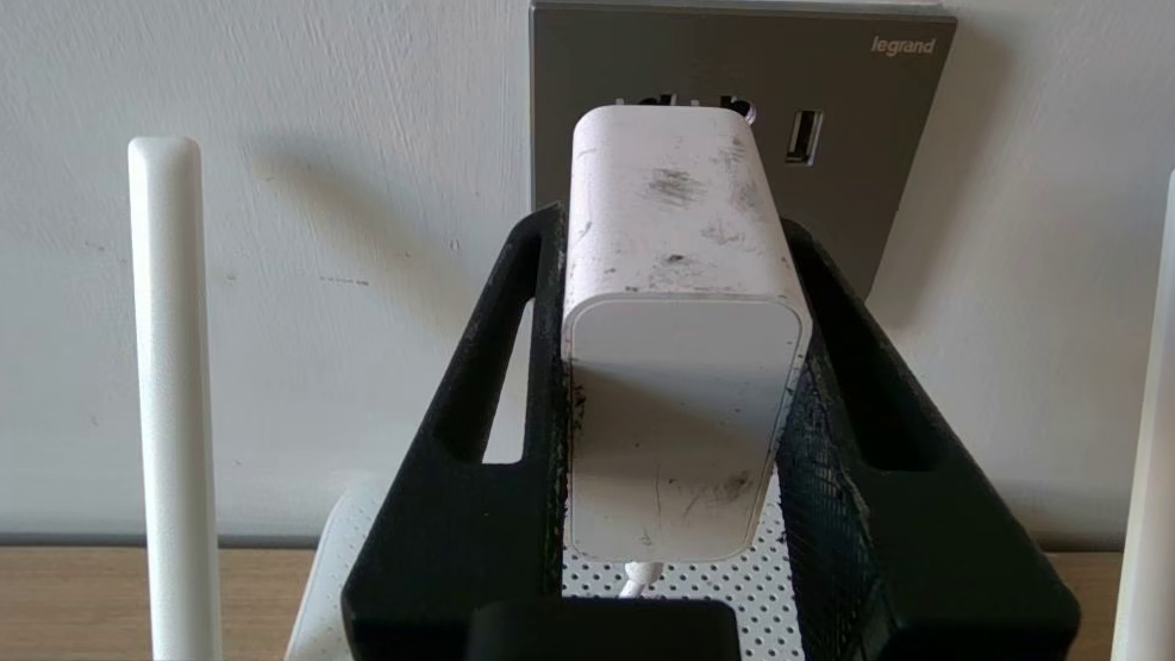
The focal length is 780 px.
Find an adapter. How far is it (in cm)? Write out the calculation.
Position in the image: (680, 331)
Edge pixels: (562, 343), (808, 343)
Size in pixels = 808 − 562 = 246 px
True size ≈ 3.1 cm
Depth = focal length × true size / size in pixels = 780 × 3.1 / 246 = 9.8 cm
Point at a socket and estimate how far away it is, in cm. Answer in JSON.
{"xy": [868, 139], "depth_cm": 16.8}
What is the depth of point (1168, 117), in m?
0.18
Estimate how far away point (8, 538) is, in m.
0.26
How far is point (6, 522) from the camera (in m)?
0.26
